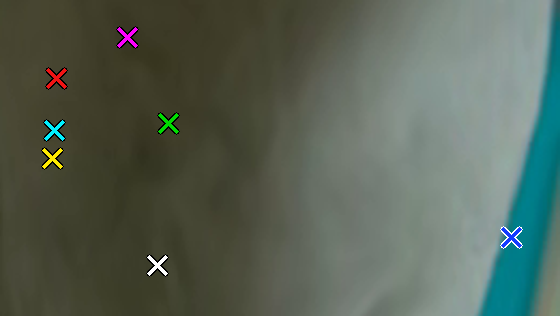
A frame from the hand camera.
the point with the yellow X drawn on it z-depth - 83 mm
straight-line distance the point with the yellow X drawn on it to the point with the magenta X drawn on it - 17 mm
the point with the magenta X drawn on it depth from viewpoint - 80 mm
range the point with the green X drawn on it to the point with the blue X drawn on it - 163 mm
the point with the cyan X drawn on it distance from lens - 82 mm
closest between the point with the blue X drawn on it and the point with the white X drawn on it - the point with the white X drawn on it
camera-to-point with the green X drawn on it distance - 83 mm
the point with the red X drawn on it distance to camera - 81 mm
